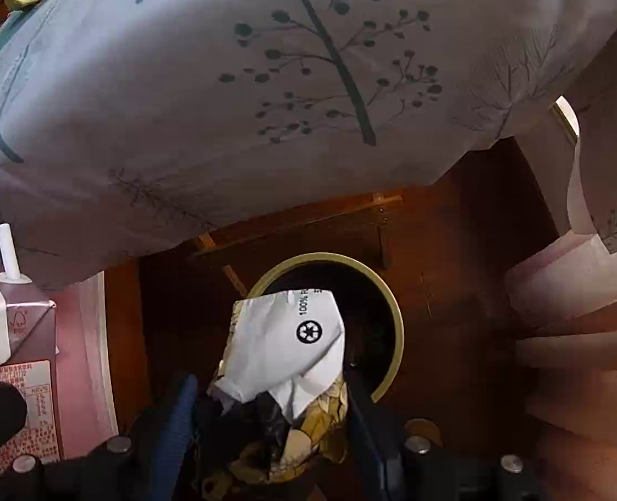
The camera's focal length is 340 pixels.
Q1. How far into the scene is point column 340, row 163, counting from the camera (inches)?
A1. 7.1

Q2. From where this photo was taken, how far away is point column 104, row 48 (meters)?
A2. 0.087

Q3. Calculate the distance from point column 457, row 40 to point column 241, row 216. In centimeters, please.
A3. 17.0

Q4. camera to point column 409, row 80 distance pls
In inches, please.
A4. 5.0

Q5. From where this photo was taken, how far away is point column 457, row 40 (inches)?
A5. 4.2

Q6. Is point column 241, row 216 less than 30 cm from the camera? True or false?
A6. true

